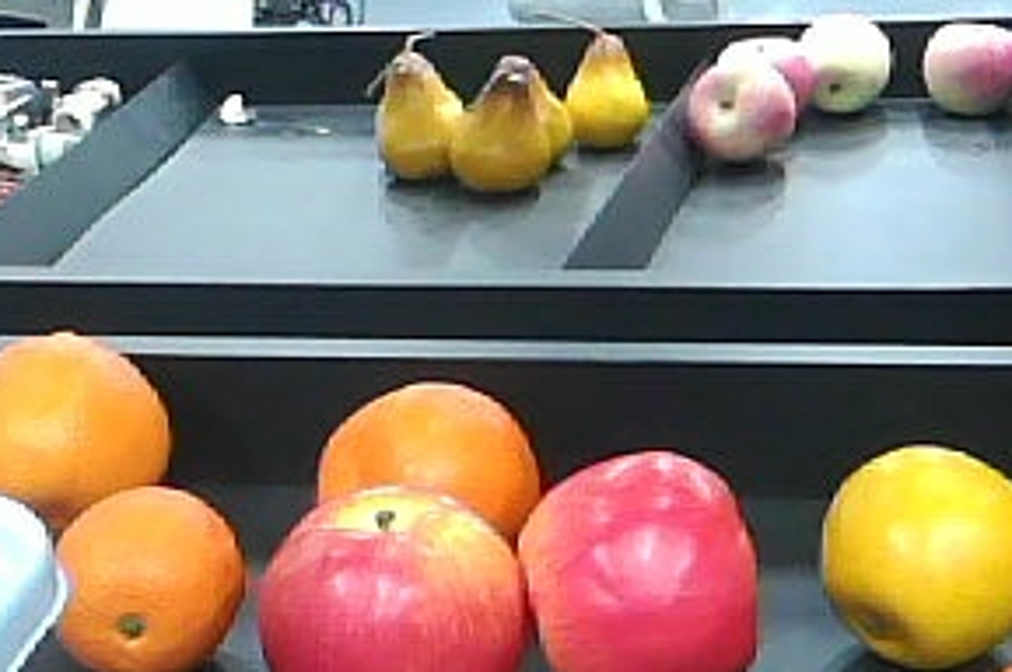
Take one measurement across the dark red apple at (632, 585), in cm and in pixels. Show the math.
True span ≈ 7.9 cm
Endpoints: (533, 610), (754, 555)
Span in the image = √((754 - 533)² + (610 - 555)²) = 228 px
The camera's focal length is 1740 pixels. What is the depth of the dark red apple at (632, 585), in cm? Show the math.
Depth = focal length · true span / span in the image = 1740 · 7.9 / 228 = 60.3 cm
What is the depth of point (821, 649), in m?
0.672
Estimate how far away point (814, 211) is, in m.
1.200
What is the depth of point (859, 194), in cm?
123.0
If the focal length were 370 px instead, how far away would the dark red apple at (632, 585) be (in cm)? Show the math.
Depth = focal length · true span / span in the image = 370 · 7.9 / 228 = 12.8 cm
